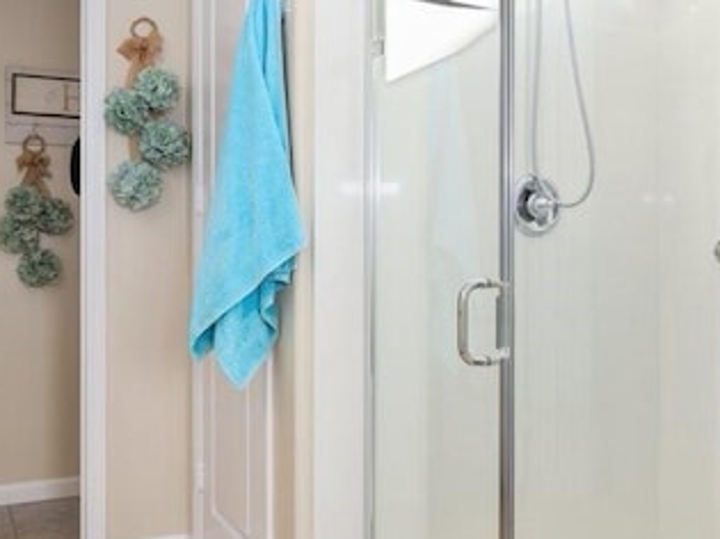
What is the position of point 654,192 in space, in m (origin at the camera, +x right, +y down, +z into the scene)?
(0.62, -0.16, 1.85)

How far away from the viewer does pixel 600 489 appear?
1.97 meters

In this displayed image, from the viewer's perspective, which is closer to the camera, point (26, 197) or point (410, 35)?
point (410, 35)

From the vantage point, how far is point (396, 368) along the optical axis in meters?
2.23

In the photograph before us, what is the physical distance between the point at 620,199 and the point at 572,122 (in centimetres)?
20

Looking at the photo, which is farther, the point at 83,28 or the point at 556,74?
the point at 83,28

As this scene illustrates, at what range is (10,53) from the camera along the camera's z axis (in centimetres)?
384

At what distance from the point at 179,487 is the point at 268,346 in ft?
3.70

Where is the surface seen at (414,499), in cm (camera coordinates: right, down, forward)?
(14, 55, 218)

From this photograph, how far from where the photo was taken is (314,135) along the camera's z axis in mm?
2240

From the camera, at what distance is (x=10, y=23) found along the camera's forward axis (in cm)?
384

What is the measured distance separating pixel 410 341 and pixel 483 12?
793 millimetres

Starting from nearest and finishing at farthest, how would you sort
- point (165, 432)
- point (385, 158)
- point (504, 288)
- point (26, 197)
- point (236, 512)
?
point (504, 288)
point (385, 158)
point (236, 512)
point (165, 432)
point (26, 197)

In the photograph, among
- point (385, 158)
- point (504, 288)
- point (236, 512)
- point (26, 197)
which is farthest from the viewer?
point (26, 197)

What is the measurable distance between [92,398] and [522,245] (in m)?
1.78

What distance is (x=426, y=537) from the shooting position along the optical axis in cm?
214

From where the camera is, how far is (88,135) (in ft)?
10.0

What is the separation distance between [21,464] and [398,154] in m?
2.49

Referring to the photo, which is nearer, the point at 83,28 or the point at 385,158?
the point at 385,158

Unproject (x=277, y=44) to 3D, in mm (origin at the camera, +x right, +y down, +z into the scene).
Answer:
(-201, -559, 2257)

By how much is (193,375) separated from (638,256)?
5.84 ft

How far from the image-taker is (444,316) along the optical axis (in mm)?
2093

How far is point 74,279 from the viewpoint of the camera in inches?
155
